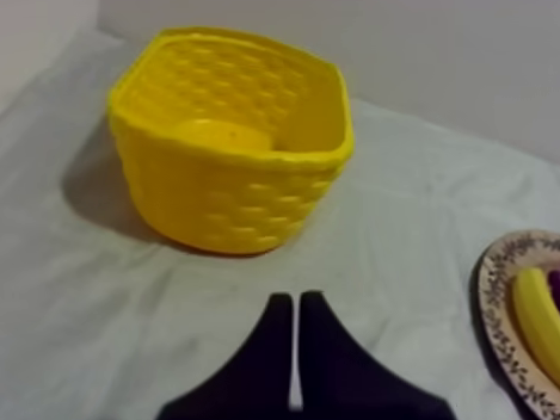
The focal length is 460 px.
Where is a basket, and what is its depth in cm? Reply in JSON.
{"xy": [229, 118], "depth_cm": 52.3}
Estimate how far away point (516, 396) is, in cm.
33.0
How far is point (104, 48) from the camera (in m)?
0.61
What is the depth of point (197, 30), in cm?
45.2
